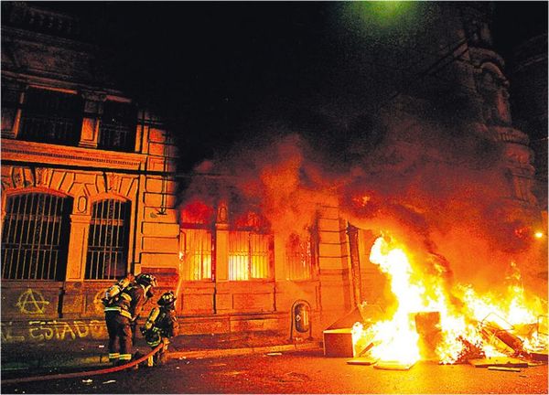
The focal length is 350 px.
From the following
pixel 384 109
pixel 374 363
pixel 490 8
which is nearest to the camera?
pixel 374 363

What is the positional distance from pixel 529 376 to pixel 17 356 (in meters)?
11.0

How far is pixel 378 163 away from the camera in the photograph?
38.5 ft

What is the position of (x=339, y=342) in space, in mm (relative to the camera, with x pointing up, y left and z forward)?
(-3616, -1631, 8633)

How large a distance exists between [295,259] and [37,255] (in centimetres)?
818

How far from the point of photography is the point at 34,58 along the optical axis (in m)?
10.7

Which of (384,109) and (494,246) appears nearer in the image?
(494,246)

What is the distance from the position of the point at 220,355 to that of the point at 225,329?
1.79 m

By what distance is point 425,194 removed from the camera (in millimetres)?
10742

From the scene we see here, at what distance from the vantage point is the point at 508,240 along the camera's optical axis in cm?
1230

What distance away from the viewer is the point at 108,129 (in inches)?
452

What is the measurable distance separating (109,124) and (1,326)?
6.51 meters

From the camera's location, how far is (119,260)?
35.0 feet

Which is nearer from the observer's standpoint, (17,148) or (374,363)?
(374,363)

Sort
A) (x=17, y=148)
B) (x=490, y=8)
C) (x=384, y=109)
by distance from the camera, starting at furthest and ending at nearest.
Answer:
(x=490, y=8) → (x=384, y=109) → (x=17, y=148)

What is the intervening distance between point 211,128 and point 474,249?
9.39m

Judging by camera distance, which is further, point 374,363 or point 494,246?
point 494,246

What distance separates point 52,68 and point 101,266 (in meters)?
6.43

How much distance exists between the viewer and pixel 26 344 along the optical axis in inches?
354

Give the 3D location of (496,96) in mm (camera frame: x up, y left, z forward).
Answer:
(5594, -12277, 19156)

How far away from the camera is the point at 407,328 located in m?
8.56

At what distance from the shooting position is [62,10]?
11266mm

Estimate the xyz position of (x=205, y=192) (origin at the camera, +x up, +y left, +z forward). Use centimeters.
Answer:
(17, 230, 1153)
